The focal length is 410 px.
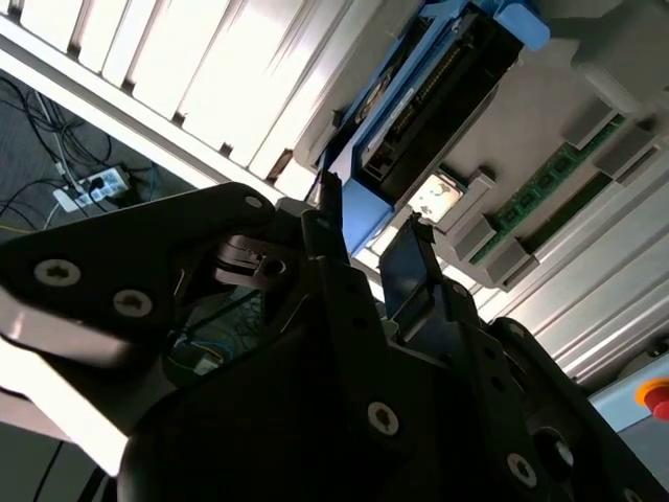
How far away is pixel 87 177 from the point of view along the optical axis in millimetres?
1196

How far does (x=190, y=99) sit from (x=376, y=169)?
19.9 cm

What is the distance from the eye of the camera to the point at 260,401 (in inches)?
2.62

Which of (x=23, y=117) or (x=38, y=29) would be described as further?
(x=23, y=117)

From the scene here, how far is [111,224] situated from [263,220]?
0.121 feet

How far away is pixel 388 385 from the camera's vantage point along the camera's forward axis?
7.1cm

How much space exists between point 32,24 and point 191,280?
0.287 m

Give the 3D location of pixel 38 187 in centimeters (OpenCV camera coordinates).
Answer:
(-88.4, -18.4, 122.7)

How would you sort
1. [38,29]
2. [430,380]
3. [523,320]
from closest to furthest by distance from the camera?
[430,380]
[38,29]
[523,320]

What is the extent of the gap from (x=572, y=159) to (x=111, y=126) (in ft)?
1.074

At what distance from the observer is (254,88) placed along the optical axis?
28.8 centimetres

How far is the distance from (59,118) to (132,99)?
1.061m

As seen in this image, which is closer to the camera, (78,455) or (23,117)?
(78,455)

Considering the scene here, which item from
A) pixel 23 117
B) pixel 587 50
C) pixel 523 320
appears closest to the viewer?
pixel 587 50

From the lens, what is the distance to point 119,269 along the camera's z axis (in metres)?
0.072

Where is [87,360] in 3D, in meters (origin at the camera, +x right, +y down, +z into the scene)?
(-0.038, 0.017, 0.064)

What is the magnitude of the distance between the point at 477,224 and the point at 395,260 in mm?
193

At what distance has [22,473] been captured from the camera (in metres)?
0.722

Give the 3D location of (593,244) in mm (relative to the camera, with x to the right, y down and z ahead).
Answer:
(213, -4, 336)

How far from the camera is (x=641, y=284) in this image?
35.3cm

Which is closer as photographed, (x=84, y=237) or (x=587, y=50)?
(x=84, y=237)

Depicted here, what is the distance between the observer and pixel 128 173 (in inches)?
47.16

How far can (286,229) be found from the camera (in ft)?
0.372
